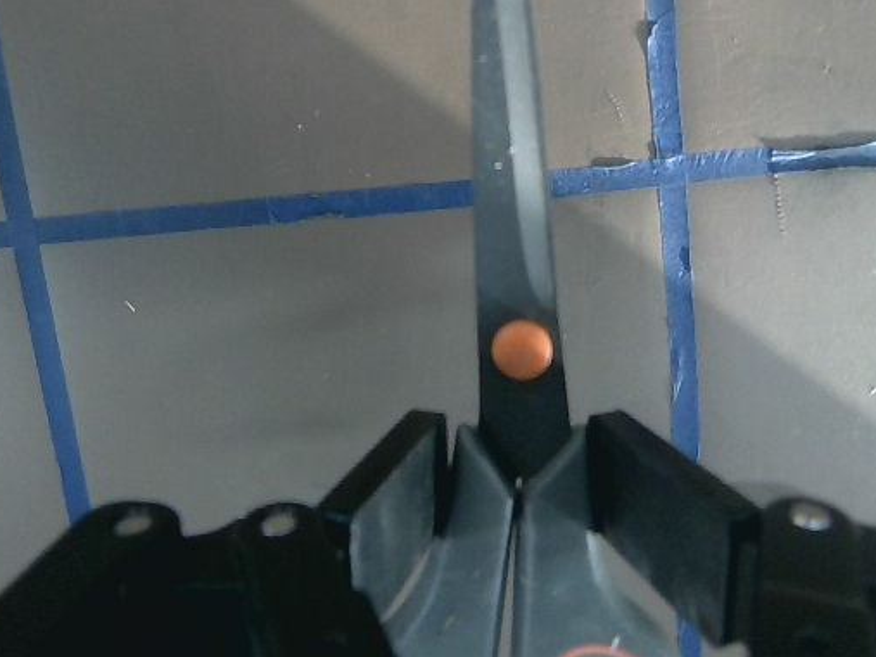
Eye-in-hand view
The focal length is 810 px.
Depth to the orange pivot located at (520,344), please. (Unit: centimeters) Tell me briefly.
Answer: The range from the camera to the orange pivot located at (520,344) is 14.1 centimeters.
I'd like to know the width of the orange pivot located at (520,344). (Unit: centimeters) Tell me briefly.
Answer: The physical width of the orange pivot located at (520,344) comes out to 1.0 centimeters.
